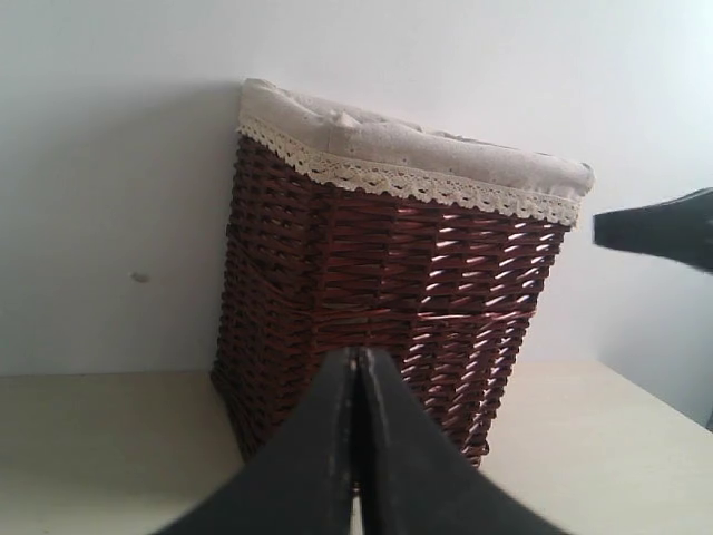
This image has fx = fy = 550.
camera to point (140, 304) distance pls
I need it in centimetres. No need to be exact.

63 centimetres.

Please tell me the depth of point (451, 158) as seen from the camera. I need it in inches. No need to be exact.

17 inches.

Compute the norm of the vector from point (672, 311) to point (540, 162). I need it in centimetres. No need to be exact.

81 centimetres.

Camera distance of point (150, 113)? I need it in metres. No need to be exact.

0.56 metres.

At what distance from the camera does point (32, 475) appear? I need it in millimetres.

478 millimetres.

